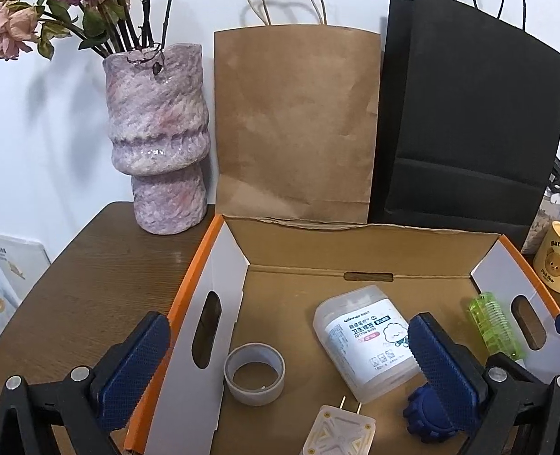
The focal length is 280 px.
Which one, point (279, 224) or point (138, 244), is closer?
point (279, 224)

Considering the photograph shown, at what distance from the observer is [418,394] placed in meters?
0.164

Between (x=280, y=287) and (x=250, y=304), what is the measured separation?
1.46 inches

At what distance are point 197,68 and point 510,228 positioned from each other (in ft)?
1.485

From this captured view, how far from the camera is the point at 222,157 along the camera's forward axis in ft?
1.172

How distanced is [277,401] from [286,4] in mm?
427

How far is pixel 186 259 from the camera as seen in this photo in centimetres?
31.6

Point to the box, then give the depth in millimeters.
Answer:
(217,298), 221 millimeters

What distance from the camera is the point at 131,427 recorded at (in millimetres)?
98

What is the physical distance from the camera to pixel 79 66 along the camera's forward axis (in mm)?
327

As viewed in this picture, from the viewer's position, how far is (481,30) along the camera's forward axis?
7.33 inches

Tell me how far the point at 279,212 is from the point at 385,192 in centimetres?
13.3

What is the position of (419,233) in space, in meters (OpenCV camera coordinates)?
(0.143, 0.006, 0.265)

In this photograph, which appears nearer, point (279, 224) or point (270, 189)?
point (279, 224)

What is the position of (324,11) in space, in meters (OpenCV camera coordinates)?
(0.053, -0.268, 0.271)

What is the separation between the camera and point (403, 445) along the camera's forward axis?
14.2cm

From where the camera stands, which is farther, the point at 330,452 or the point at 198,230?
the point at 198,230

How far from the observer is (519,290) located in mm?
208

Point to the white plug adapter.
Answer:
(338,440)
